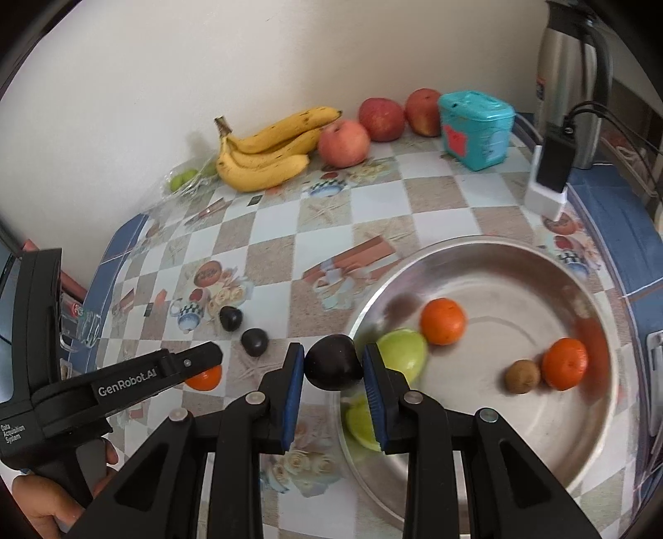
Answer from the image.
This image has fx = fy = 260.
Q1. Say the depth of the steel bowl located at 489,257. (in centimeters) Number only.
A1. 18

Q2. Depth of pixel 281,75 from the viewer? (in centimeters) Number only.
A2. 32

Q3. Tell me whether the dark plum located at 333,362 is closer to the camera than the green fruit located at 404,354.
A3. Yes

